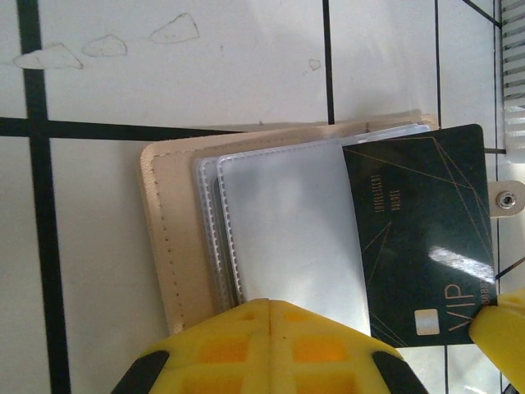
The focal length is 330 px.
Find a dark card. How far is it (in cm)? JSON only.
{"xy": [420, 193], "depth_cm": 12.2}
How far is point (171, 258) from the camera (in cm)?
8.8
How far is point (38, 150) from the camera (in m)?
0.071
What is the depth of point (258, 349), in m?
0.065
